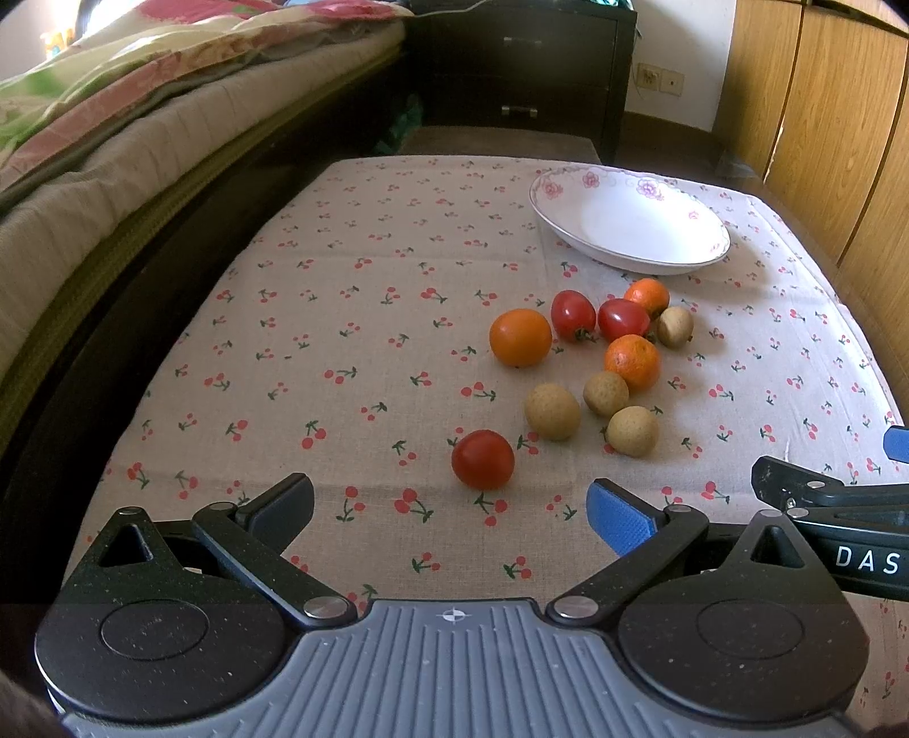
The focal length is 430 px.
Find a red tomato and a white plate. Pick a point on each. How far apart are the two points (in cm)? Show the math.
Red tomato: at (481, 457), depth ≈ 19.1 cm
White plate: at (629, 221), depth ≈ 36.5 cm
Gap in the image plane ≈ 24.7 cm
Depth gap = 36.5 − 19.1 = 17.4 cm
Total distance = √(gap in the image plane² + depth gap²) = √(24.7² + 17.4²) = 30.2 cm
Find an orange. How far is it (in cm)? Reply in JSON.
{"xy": [632, 357], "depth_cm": 22.6}
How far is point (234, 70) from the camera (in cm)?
31.5
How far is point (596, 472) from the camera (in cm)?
20.8
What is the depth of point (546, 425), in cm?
21.1
